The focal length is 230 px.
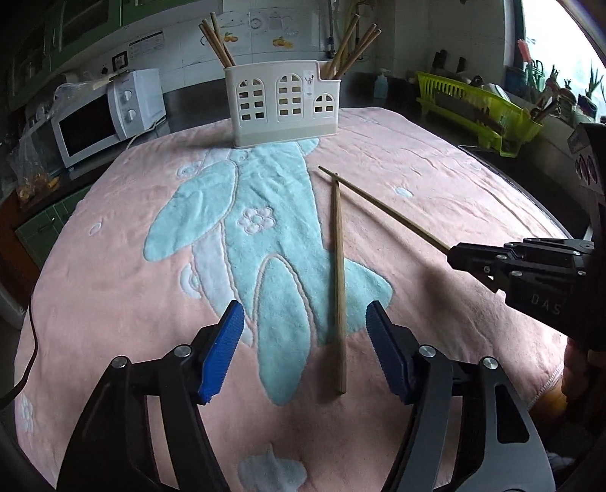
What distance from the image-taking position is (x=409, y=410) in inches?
3.92

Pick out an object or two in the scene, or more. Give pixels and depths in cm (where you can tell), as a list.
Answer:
- white utensil holder [284, 114]: 34.2 cm
- green dish rack [477, 106]: 47.4 cm
- white microwave [99, 117]
- pink towel [417, 182]: 27.7 cm

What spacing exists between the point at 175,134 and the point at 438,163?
1.942 feet

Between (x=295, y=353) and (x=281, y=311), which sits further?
(x=281, y=311)

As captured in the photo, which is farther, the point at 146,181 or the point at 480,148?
the point at 480,148

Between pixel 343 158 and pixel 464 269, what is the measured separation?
0.767 feet

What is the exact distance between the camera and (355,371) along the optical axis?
0.398 ft

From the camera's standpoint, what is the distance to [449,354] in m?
0.12

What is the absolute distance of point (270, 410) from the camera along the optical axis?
0.346 ft

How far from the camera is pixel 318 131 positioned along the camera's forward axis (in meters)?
0.38

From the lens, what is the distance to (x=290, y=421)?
0.331 ft

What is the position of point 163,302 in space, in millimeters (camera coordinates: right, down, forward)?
(-109, 45, 152)

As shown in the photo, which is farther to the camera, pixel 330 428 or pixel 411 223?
pixel 411 223

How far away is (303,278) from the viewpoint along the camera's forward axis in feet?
0.57

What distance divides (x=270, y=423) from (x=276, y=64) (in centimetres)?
41.4

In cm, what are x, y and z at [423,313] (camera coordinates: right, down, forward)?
(8.4, 4.9, 14.7)

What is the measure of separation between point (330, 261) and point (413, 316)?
7.7cm

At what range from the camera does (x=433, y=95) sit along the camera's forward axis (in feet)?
2.08
